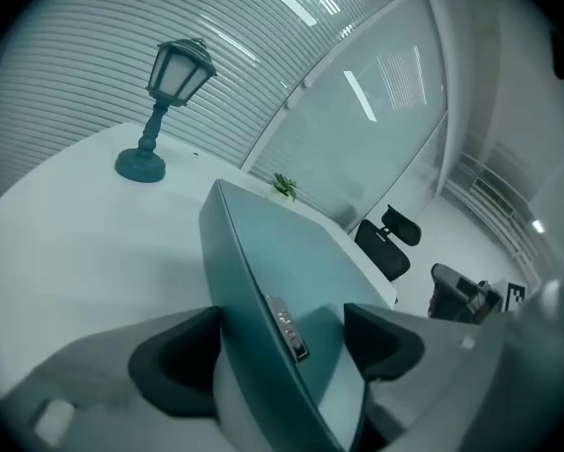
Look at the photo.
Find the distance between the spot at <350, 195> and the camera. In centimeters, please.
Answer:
90.0 centimeters
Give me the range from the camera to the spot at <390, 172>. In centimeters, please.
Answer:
92.5 centimeters
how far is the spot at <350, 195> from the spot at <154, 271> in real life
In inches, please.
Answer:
39.2 inches
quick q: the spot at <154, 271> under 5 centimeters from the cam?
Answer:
nope
